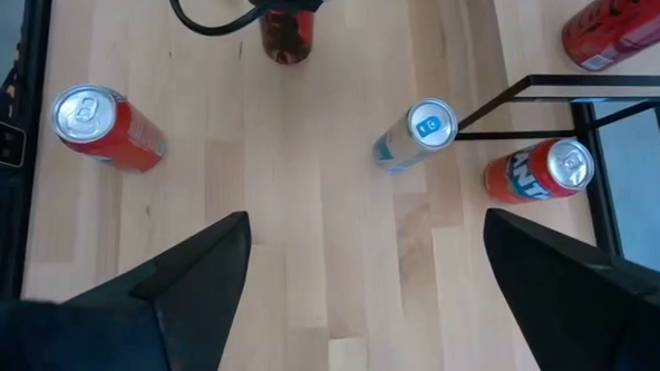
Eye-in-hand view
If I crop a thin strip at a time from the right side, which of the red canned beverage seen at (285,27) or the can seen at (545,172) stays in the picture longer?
the red canned beverage
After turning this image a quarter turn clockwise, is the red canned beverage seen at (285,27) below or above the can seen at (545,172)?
above
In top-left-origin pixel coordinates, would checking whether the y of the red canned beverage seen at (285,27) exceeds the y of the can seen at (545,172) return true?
no
